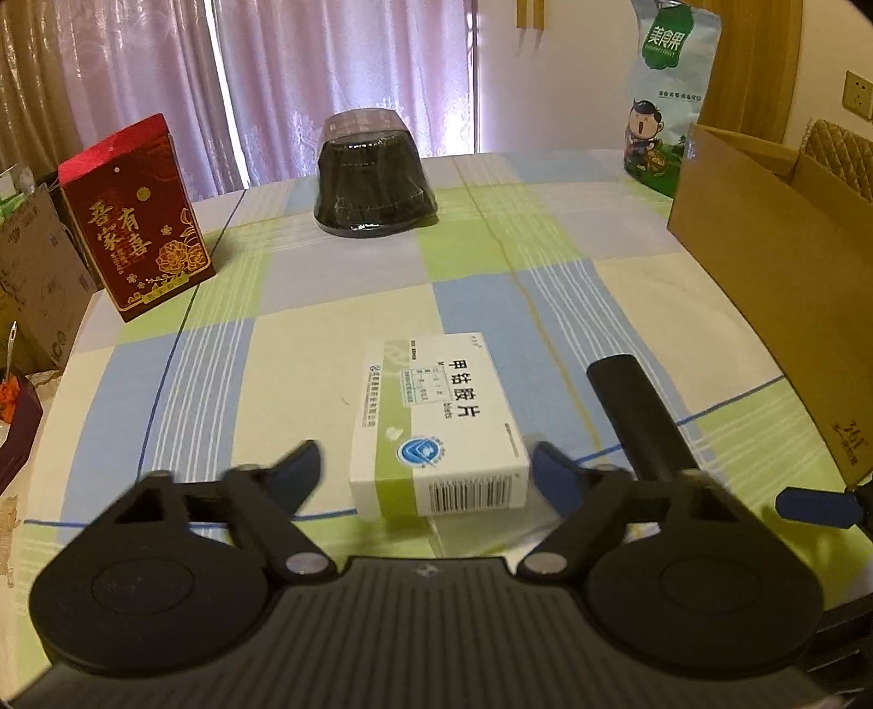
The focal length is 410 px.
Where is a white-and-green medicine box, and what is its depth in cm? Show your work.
Pixel: (440, 431)
Edge pixels: (353, 435), (513, 417)
Span in the image = √((513 - 353)² + (435 - 417)²) = 161 px
True span ≈ 7.0 cm
Depth = focal length × true span / span in the image = 410 × 7.0 / 161 = 17.8 cm
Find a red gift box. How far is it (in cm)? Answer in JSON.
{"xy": [137, 218], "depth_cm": 26.5}
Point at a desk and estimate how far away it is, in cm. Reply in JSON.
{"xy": [339, 289], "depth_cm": 32.3}
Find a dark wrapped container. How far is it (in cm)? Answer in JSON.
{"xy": [374, 175], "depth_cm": 35.2}
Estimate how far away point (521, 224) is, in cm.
38.3
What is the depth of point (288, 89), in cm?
104.9
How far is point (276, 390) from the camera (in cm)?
25.2
